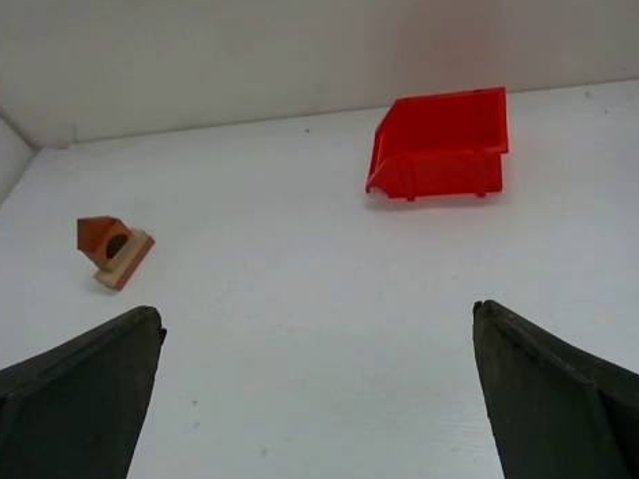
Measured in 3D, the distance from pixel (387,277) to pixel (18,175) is 0.783 meters.
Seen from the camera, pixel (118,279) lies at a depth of 0.746 meters.
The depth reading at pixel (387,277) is 0.641 meters.
